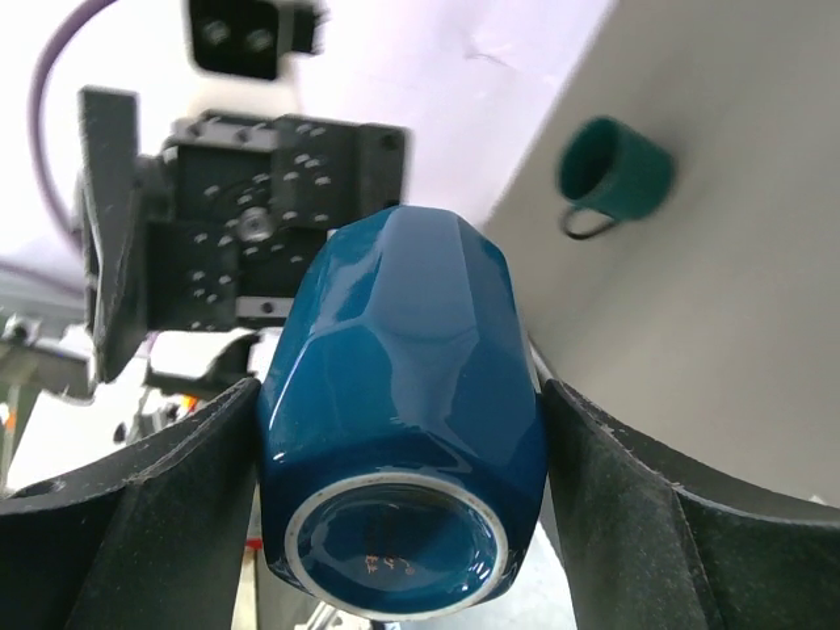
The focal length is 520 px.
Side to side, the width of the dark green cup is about 107 millimeters.
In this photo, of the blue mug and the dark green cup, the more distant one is the dark green cup.
